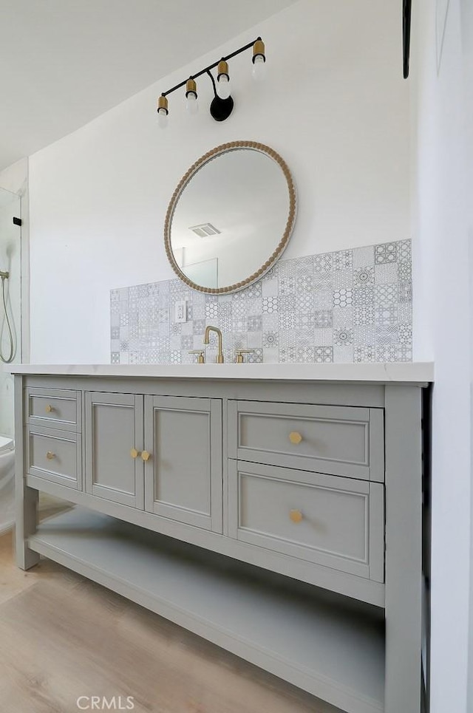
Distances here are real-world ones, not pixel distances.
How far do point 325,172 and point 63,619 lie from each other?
1924 mm

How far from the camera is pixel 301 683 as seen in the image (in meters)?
0.89

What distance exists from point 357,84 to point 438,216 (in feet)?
3.69

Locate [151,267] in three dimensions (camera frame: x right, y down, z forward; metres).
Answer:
(-0.46, -0.49, 1.96)

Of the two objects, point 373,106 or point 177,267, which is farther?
point 177,267

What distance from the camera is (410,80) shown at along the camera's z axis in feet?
4.15

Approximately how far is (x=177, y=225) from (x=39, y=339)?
1.45 meters

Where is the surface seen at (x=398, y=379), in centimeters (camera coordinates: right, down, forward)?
(34, 5, 76)

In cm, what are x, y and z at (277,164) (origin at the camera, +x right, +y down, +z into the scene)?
(18, -82, 154)

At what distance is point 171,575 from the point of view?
1.27 meters

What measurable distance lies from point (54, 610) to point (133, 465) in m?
0.63

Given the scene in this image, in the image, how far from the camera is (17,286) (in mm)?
2725

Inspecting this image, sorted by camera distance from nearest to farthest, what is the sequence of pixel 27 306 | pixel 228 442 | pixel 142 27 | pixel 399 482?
pixel 399 482
pixel 228 442
pixel 142 27
pixel 27 306

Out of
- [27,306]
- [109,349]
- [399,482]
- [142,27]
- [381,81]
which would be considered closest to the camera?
[399,482]

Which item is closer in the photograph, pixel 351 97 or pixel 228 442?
pixel 228 442

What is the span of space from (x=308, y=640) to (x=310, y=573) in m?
0.25

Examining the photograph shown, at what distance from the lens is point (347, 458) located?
0.85 metres

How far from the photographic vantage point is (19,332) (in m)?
2.71

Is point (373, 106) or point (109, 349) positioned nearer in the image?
point (373, 106)

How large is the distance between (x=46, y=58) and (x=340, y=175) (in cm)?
162

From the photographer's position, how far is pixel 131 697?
97 cm

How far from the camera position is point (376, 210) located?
1353 millimetres

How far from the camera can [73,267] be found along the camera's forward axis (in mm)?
2361
